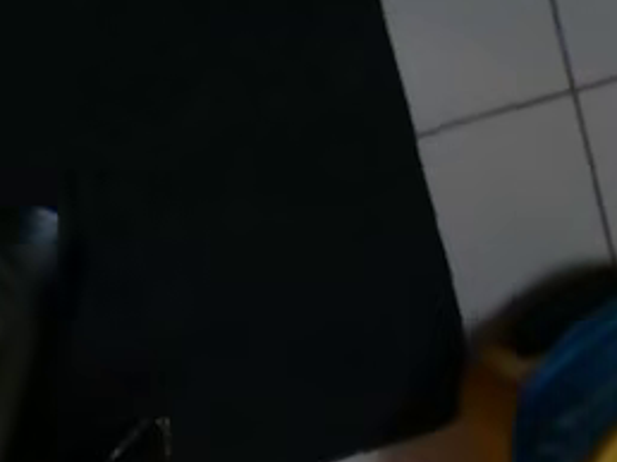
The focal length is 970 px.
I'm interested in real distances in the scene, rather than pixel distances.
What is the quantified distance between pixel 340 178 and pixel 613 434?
28.9cm

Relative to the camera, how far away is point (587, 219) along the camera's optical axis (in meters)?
0.66

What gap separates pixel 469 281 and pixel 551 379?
0.17 m

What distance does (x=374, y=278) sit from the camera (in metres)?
0.64

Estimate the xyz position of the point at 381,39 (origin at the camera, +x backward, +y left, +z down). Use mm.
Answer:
(-636, -49, -126)

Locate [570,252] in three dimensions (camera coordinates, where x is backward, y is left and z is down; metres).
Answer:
(-0.658, -0.183, 0.014)

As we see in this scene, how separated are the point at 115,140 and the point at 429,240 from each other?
21.4 cm

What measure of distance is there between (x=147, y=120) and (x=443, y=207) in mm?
202

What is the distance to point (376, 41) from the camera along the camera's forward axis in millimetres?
636

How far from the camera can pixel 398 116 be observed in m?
0.64

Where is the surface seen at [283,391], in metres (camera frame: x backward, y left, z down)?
(-0.635, 0.015, 0.106)

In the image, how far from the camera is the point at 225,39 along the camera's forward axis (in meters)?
0.62

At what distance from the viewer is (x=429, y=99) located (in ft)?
2.11

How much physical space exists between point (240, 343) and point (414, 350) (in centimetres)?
11.8

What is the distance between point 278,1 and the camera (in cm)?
62.5

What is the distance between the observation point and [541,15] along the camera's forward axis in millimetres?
648

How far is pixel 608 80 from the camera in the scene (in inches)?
25.79

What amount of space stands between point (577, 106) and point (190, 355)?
0.31m
